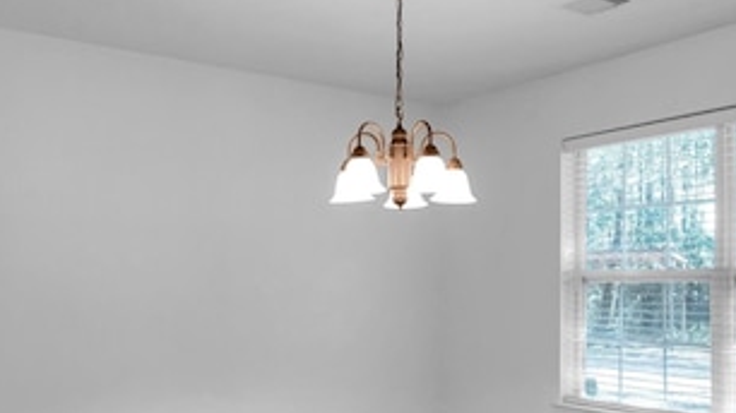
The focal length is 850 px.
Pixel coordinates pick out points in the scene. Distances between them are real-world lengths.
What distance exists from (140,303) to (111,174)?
27.8 inches

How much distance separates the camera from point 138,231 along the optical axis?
4668mm

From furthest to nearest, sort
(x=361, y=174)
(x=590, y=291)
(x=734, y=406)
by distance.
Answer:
(x=590, y=291)
(x=734, y=406)
(x=361, y=174)

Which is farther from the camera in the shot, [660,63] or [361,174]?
[660,63]

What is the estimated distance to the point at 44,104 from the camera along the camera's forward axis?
14.6 ft

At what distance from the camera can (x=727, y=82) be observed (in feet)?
13.5

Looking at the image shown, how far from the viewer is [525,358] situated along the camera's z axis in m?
5.17

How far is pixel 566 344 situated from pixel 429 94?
1.87 metres

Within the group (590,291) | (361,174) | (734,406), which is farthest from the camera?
(590,291)

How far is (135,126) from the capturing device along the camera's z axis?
472 cm

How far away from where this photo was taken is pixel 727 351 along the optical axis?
4.08 metres

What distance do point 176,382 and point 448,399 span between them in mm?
1945

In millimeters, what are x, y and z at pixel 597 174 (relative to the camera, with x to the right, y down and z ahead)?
(1317, -182, 4863)

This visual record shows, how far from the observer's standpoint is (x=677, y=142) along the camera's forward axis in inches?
174

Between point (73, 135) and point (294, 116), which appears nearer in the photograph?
point (73, 135)

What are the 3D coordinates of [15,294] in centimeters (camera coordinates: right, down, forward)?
(-173, 44, 429)

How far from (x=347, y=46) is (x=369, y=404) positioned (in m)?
2.29

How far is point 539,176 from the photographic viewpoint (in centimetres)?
515

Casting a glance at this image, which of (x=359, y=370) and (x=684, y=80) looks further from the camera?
(x=359, y=370)

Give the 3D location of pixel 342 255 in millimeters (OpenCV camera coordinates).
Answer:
(-156, 320, 5448)

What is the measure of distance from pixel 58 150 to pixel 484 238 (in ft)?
8.56

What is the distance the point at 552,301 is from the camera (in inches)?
197

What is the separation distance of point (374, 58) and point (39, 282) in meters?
2.12
